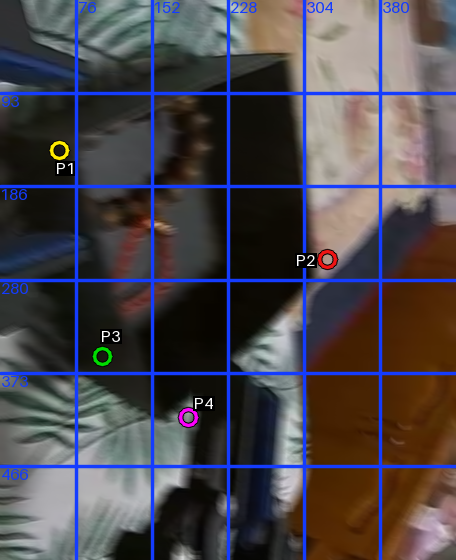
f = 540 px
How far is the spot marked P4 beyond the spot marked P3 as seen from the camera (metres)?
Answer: About 0.110 m
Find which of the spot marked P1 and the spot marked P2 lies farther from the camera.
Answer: The spot marked P2
